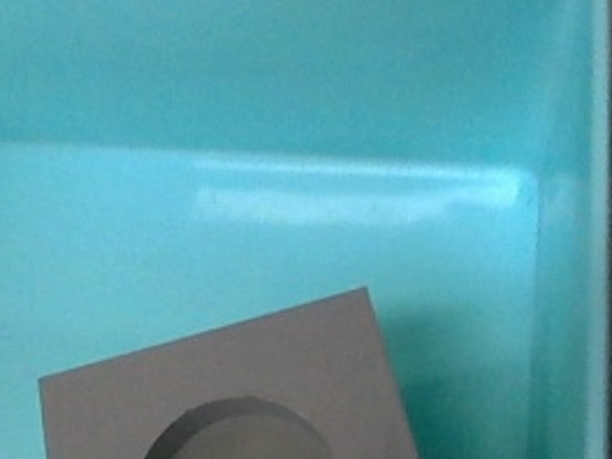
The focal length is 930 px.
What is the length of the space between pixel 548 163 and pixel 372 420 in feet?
0.435

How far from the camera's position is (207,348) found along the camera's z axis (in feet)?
0.780

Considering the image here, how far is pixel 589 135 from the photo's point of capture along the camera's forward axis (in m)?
0.235

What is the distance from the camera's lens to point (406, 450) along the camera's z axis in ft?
0.711

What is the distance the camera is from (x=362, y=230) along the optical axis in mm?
344

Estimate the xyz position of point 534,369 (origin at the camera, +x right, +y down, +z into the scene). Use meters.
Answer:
(0.075, 0.046, 0.301)

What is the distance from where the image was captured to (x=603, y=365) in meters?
0.199

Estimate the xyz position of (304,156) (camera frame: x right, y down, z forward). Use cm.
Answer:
(0.0, -2.8, 36.1)

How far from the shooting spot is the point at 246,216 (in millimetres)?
354

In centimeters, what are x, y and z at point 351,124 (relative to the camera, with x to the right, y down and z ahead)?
(1.7, -3.8, 34.0)

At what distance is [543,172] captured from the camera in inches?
12.89

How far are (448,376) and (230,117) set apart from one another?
0.126 metres

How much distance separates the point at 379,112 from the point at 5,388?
16.7 cm

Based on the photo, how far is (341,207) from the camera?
13.80 inches

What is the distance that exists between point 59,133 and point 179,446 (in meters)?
0.182

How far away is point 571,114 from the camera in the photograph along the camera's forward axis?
0.894 ft

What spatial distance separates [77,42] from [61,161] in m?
0.068
